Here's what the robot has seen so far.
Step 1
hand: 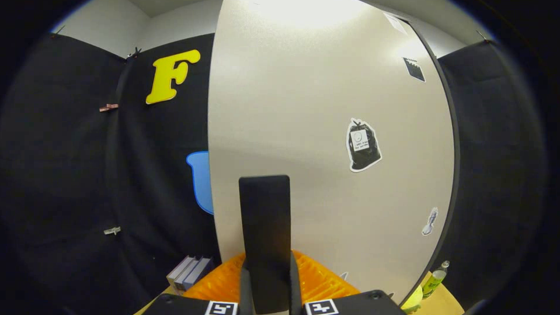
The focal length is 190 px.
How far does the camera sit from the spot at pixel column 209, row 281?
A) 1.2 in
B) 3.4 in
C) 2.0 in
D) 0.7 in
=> B) 3.4 in
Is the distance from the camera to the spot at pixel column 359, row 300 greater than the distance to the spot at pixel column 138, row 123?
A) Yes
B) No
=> B) No
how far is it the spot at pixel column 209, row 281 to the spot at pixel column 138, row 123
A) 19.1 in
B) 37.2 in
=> B) 37.2 in
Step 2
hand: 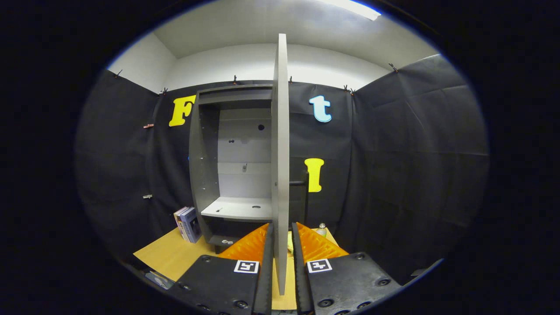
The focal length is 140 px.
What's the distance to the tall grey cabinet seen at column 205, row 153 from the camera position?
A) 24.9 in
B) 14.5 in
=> A) 24.9 in
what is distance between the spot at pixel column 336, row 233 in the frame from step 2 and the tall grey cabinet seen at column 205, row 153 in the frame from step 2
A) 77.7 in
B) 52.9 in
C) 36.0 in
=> B) 52.9 in
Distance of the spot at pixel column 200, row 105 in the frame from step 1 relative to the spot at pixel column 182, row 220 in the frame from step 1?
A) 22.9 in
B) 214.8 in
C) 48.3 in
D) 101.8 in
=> A) 22.9 in
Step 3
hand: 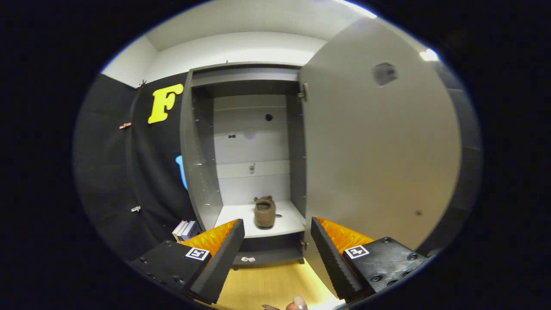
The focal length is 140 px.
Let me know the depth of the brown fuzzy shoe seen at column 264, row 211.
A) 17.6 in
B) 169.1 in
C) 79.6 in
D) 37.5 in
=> A) 17.6 in
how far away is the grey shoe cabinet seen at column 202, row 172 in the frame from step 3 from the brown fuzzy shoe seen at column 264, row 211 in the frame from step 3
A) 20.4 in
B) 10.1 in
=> B) 10.1 in
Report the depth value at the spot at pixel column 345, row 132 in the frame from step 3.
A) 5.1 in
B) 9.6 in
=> B) 9.6 in
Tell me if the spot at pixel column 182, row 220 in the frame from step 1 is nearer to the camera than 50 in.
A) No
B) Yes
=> B) Yes
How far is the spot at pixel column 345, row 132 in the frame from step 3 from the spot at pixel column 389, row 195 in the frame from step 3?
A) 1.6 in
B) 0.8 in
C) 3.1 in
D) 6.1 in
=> D) 6.1 in
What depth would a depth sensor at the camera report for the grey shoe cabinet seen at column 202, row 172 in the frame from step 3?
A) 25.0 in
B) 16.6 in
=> B) 16.6 in
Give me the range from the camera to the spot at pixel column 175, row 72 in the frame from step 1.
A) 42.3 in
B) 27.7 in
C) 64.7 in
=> B) 27.7 in
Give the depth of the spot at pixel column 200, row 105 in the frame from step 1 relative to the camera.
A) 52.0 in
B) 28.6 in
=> B) 28.6 in
